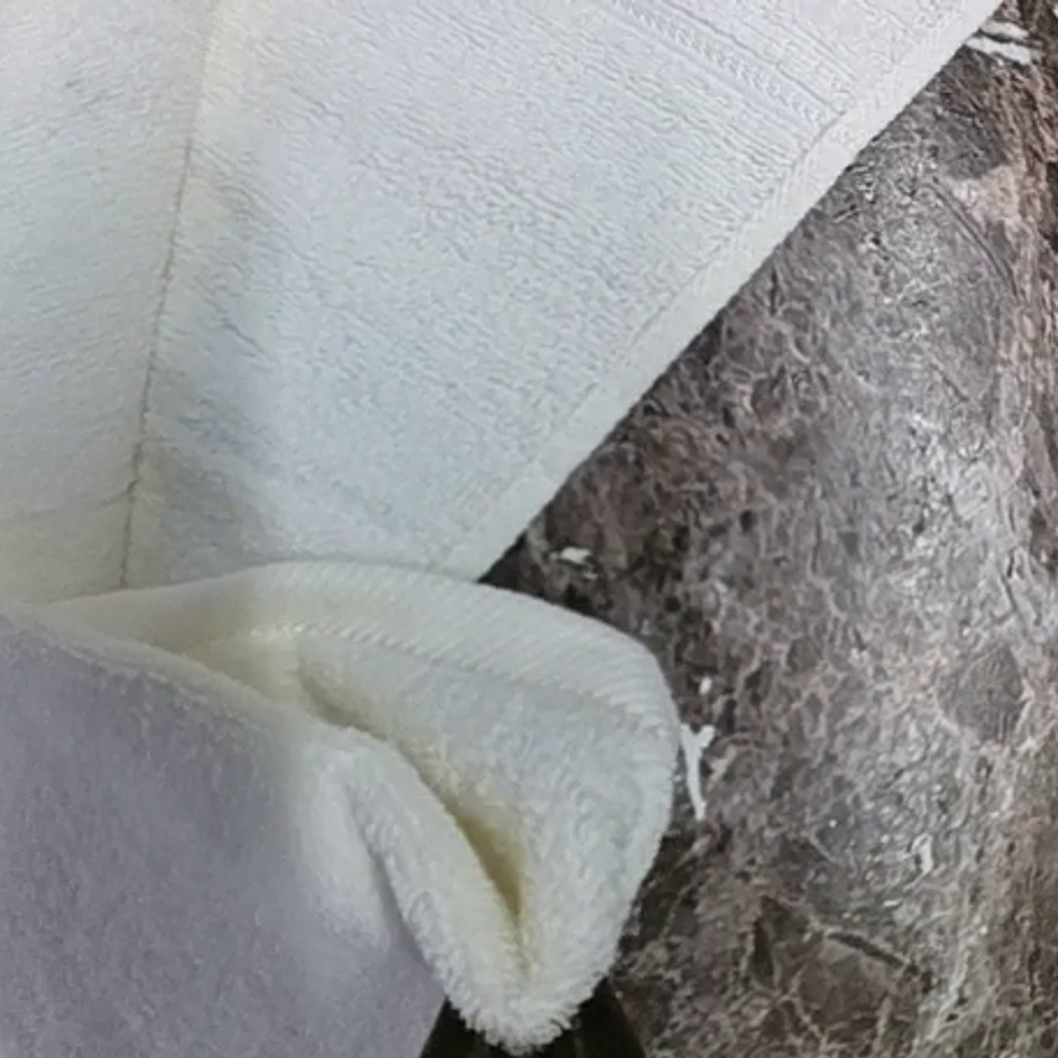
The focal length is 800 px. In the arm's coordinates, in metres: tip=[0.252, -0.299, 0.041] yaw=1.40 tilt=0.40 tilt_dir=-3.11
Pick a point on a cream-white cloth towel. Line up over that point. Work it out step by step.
Cream-white cloth towel: at (251, 299)
Where the gripper would land: (531, 979)
Error right in the picture ≈ -0.046 m
Error up in the picture ≈ 0.096 m
Picture right, in the arm's axes = (cos(yaw), sin(yaw)) = (cos(1.40), sin(1.40)) = (0.170, 0.985)
Picture up, in the arm's axes = (-sin(yaw), cos(yaw)) = (-0.985, 0.170)
Move = error right · picture right + error up · picture up = -0.046 · (0.170, 0.985) + 0.096 · (-0.985, 0.170) = (-0.102, -0.029) m
New position = tip + move = (0.252, -0.299) + (-0.102, -0.029) = (0.150, -0.328) m
Distance to move = √((-0.102)² + (-0.029)²) = 0.106 m
Already lined up (within 0.02 m)? 0.106 ≥ 0.02, so no
